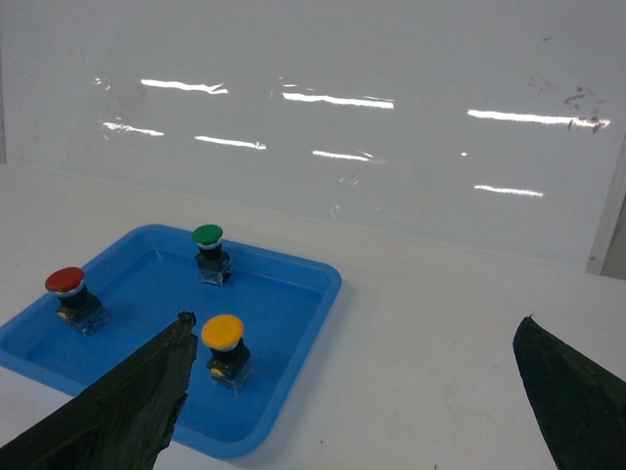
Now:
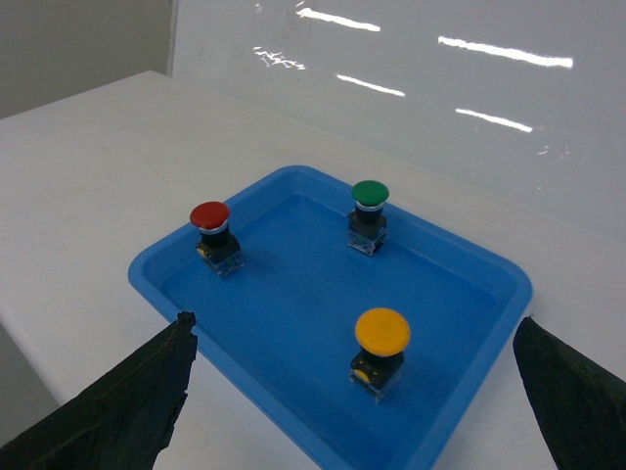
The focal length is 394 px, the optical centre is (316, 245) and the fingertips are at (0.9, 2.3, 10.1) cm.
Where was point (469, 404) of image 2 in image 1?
[299, 370]
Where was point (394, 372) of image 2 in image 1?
[244, 364]
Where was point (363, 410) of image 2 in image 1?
[226, 402]
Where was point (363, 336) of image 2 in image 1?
[207, 338]
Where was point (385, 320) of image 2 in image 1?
[223, 322]
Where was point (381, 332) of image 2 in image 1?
[221, 331]
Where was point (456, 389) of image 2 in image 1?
[290, 362]
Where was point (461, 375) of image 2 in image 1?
[294, 352]
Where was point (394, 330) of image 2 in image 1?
[230, 327]
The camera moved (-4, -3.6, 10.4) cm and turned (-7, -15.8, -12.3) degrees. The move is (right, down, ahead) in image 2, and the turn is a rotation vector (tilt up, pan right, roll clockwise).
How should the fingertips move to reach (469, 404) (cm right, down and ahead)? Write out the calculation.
Same point in image 1: (299, 370)
Lens distortion: small
With the camera's turn undone = (299, 370) rotated by (7, 15.8, 12.3) degrees = (386, 326)
Parallax in x = 386 - 469 = -83 px
Pixels from centre = 386 - 316 = 70 px
Depth = (focal length × move right - pixels from centre × move ahead) / parallax = (394 × (-4) - 70 × 10.4) / (-83) = (-1576 - 728) / (-83) = -2304 / (-83) = 27.8 cm
Right of the camera ≈ 10.8 cm
Down from the camera ≈ 11.4 cm
Offset = (right, down, depth) - fingertips = (10.8, 11.4, 27.8) - (0.9, 2.3, 10.1) = (9.9, 9.1, 17.7) cm
Between the fingers? no
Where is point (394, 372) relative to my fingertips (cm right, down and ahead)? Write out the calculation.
Same point in image 1: (244, 364)
Lens distortion: small
With the camera's turn undone = (244, 364) rotated by (7, 15.8, 12.3) degrees = (336, 306)
Parallax in y = 306 - 372 = -66 px
Pixels from centre = 306 - 245 = 61 px
Depth = (focal length × move down - pixels from centre × move ahead) / parallax = (394 × (-3.6) - 61 × 10.4) / (-66) = (-1418.4 - 634.4) / (-66) = -2052.8 / (-66) = 31.1 cm
Right of the camera = (x - centre x) × depth / focal length = (394 - 316) × 31.1 / 394 = 6.2 cm
Down from the camera = (y - centre y) × depth / focal length = (372 - 245) × 31.1 / 394 = 10.0 cm
Offset = (right, down, depth) - fingertips = (6.2, 10.0, 31.1) - (0.9, 2.3, 10.1) = (5.3, 7.7, 21.0) cm
Between the fingers? no
